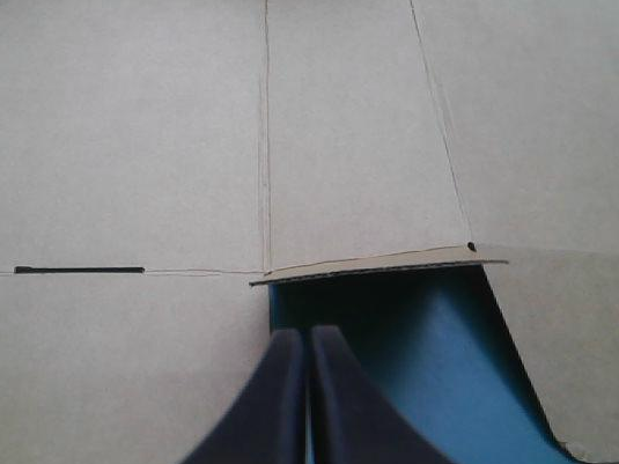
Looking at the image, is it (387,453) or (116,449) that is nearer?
(387,453)

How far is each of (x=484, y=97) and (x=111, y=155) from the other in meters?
0.23

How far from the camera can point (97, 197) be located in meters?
0.29

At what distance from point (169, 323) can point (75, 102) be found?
0.487 ft

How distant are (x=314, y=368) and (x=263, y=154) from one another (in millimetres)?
236

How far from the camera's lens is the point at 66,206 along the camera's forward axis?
28.5cm

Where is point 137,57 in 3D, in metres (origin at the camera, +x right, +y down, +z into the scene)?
(-0.105, -0.107, 0.347)

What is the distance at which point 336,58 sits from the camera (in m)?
0.37

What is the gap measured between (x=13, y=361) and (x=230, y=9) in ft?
0.85

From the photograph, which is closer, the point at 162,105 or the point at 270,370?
the point at 270,370

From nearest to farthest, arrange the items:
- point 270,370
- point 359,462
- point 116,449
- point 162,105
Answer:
point 359,462 → point 270,370 → point 116,449 → point 162,105

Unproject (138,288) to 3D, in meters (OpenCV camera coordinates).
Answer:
(-0.080, 0.026, 0.267)

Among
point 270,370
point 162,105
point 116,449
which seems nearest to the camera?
point 270,370

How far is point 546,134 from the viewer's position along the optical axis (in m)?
0.36

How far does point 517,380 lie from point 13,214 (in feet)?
0.84

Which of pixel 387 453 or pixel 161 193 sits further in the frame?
pixel 161 193

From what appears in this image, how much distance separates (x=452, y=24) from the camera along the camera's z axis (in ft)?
1.33

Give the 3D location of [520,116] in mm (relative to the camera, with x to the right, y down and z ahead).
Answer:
(134, -74, 368)

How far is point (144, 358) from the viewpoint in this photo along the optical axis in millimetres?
251

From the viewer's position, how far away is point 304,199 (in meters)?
0.31

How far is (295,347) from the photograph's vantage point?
10.5 centimetres

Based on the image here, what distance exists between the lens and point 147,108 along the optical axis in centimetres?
32.8

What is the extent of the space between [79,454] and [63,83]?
0.680 feet
